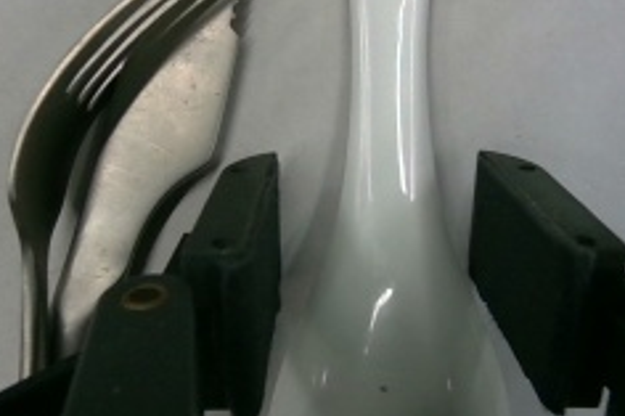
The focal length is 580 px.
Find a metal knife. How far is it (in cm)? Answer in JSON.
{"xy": [157, 152], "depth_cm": 10.9}
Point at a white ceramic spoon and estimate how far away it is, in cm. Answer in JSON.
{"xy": [387, 406], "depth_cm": 8.8}
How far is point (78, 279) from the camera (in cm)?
10.6
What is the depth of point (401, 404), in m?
0.09
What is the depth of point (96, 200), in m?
0.11
